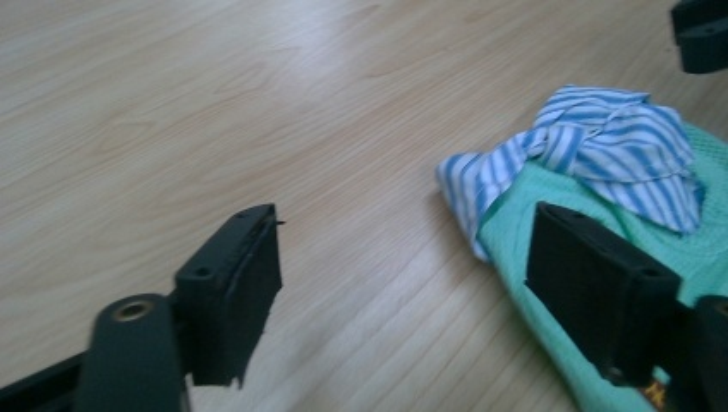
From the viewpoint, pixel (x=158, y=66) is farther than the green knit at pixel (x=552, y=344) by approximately 8.8 cm.
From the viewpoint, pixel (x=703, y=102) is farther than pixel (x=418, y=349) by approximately 7.7 cm.
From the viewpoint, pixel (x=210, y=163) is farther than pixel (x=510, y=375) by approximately 4.5 cm.
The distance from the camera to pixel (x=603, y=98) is 19.6 cm.
